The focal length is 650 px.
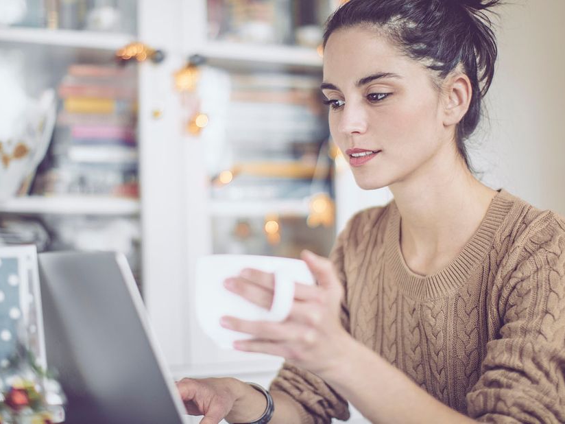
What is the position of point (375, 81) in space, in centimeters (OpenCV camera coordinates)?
(14, -20, 98)

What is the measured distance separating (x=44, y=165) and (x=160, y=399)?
1318mm

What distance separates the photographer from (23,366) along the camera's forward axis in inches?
25.8

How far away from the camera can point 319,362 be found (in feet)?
1.89

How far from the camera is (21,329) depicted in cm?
68

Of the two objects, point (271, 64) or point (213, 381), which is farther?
point (271, 64)

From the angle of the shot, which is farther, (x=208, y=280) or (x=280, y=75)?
(x=280, y=75)

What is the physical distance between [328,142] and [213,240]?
19.3 inches

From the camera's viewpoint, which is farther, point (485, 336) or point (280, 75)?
point (280, 75)

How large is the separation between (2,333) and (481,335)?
671mm

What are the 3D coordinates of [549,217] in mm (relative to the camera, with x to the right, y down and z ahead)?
(388, 7, 939)

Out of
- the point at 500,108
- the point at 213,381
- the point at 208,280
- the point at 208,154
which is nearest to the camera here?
the point at 208,280

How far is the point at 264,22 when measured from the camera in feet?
6.50

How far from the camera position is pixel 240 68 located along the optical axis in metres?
1.96

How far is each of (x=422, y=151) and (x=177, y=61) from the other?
0.98 metres

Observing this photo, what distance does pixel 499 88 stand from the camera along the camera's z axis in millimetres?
2322

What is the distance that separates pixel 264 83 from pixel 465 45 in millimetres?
987

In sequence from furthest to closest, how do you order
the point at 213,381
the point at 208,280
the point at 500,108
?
the point at 500,108
the point at 213,381
the point at 208,280

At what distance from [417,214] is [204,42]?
1.00 metres

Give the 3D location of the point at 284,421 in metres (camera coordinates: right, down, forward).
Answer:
(0.00, 0.32, 1.00)

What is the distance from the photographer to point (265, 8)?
1989 millimetres

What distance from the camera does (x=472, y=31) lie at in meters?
1.09

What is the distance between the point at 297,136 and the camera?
2027 millimetres
